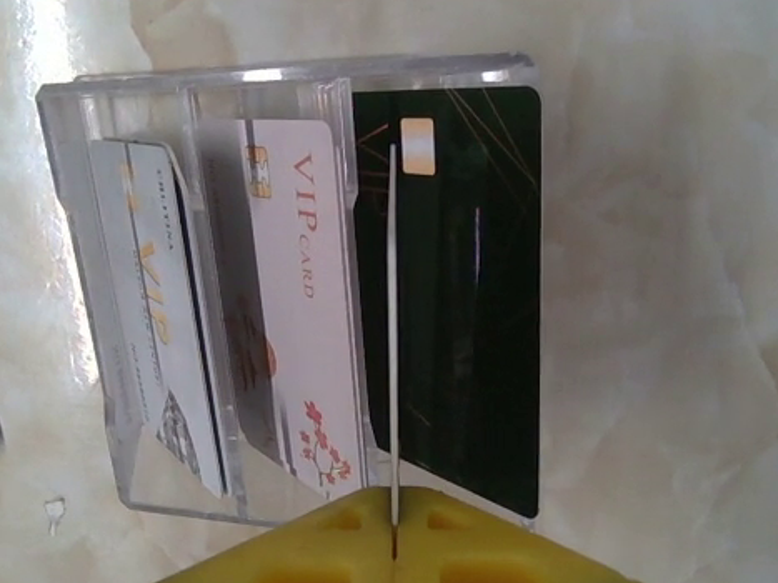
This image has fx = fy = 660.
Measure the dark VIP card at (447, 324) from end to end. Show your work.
Physical size ≈ 8.3 cm
Endpoints: (447, 90), (447, 478)
Size in pixels = 478 − 90 = 388 px
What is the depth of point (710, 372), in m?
0.191
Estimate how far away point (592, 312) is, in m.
0.188
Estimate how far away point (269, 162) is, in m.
0.137
